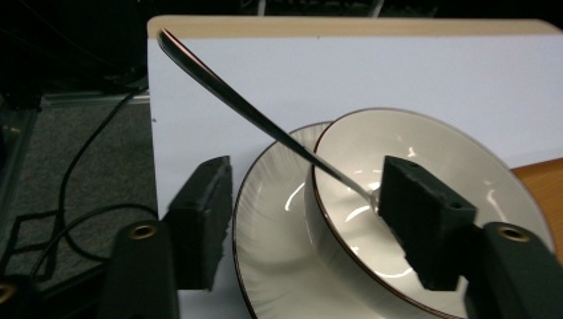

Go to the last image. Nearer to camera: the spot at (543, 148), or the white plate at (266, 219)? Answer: white plate at (266, 219)
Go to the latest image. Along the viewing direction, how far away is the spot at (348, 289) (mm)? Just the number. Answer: 123
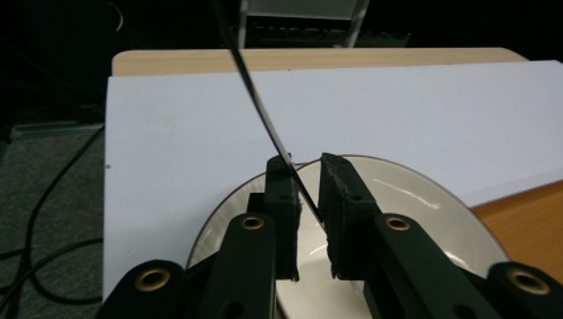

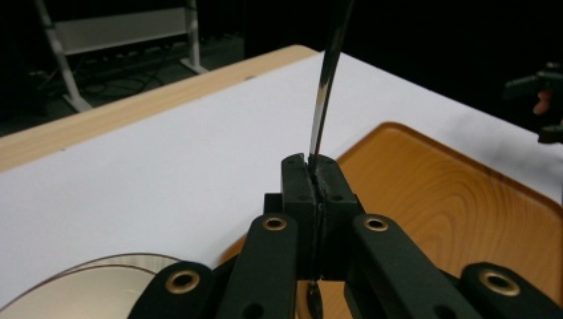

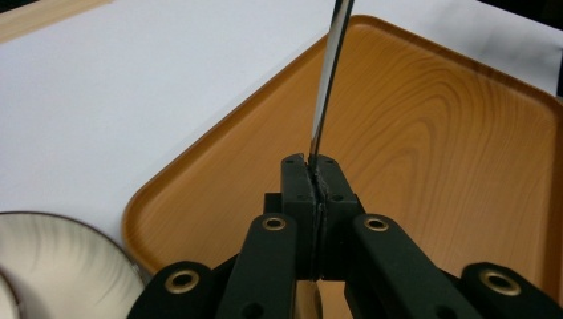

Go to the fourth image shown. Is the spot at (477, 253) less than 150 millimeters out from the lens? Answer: No
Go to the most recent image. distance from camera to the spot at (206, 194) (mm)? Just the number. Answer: 215
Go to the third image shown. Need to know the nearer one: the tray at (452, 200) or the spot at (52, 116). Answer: tray at (452, 200)
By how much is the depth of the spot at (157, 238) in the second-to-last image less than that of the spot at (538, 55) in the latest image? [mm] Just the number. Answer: 116
